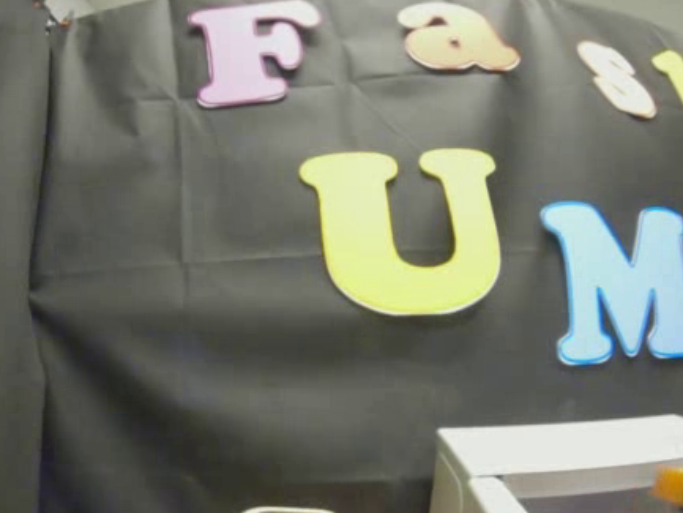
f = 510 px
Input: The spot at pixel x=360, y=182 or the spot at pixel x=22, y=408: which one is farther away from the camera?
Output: spot at pixel x=360, y=182
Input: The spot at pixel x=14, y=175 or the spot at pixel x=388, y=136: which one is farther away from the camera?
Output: spot at pixel x=388, y=136
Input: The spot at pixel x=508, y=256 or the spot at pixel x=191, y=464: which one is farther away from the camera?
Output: spot at pixel x=508, y=256
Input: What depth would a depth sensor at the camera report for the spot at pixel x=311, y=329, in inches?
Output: 31.9
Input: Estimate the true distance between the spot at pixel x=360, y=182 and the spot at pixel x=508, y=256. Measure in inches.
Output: 11.7
